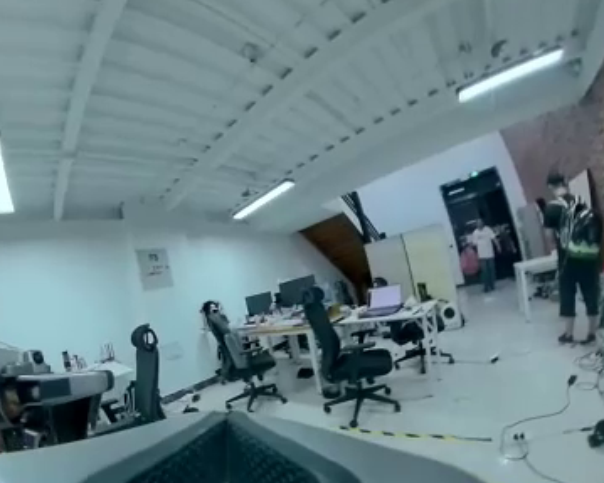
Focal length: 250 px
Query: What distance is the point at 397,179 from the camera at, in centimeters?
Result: Somewhere near 820 cm.
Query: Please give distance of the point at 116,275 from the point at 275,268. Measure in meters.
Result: Best guess: 3.08 m.
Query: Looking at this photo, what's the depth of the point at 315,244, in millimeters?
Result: 6312 mm.
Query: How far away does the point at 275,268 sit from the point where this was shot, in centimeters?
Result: It's roughly 519 cm from the lens.
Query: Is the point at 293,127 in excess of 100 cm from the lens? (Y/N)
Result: Y.
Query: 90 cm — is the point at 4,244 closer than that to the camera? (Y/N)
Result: N.
